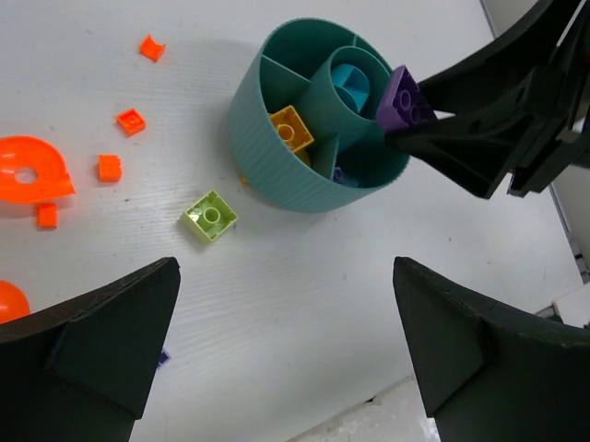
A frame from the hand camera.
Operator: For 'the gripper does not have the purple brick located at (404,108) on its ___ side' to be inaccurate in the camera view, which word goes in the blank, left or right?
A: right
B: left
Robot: A: right
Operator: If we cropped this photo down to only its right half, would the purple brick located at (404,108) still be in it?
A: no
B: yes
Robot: B: yes
